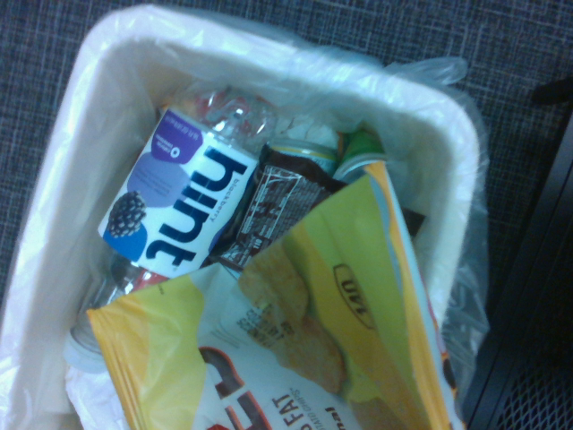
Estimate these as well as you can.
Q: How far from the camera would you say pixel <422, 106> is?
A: 271 millimetres
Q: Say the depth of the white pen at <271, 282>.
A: Can't see any white pen
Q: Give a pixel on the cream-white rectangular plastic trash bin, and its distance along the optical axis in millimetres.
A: <448, 134>, 272 millimetres
